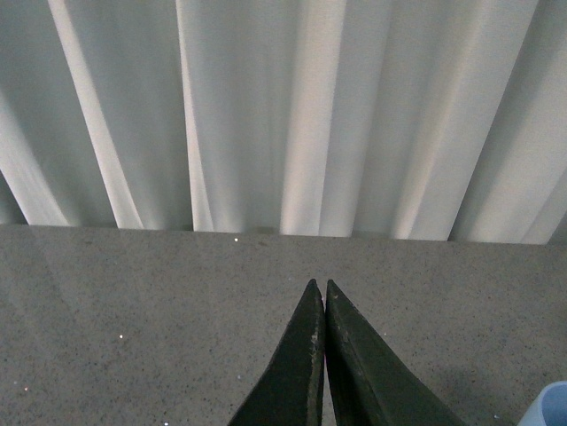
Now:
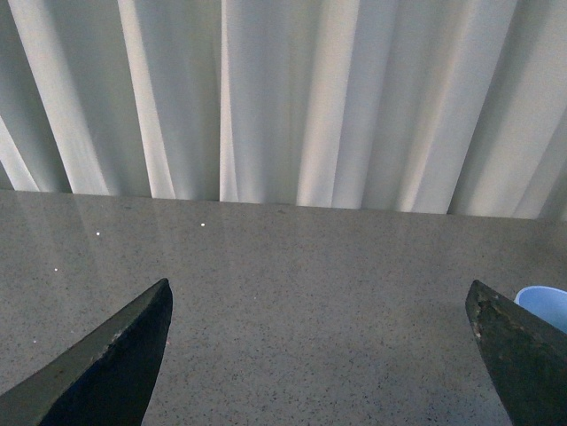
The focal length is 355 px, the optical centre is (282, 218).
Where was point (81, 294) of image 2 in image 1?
[21, 368]
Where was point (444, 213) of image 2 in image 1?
[445, 240]
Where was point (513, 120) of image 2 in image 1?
[525, 140]
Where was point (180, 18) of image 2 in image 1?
[130, 28]
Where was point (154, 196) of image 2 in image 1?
[120, 227]
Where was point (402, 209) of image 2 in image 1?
[398, 235]
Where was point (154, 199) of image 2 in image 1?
[119, 230]
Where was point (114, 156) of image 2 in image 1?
[71, 183]
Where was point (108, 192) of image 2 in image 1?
[68, 223]
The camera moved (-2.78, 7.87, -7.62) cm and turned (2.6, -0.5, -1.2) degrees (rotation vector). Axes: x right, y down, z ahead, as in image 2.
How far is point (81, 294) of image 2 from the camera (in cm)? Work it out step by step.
Match in image 1: (21, 368)
Lens distortion: small
With the camera's turn undone = (21, 368) rotated by (-2.6, 0.5, 1.2) degrees = (17, 381)
Parallax in y = 381 - 294 = 87 px
Pixels from centre = 381 - 218 = 163 px
Depth = (focal length · move down - pixels from centre · move ahead) / parallax = (355 · 7.87 - 163 · (-7.62)) / 87 = (2793.85 - (-1242.06)) / 87 = 4035.91 / 87 = 46.4 cm
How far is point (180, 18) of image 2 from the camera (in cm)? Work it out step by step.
Match in image 1: (130, 28)
Lens distortion: small
With the camera's turn undone = (130, 28) rotated by (-2.6, 0.5, 1.2) degrees = (141, 46)
Parallax in x = 141 - 180 = -39 px
Pixels from centre = 141 - 282 = -141 px
Depth = (focal length · move right - pixels from centre · move ahead) / parallax = (355 · (-2.78) - (-141) · (-7.62)) / (-39) = (-986.9 - 1074.42) / (-39) = -2061.32 / (-39) = 52.9 cm
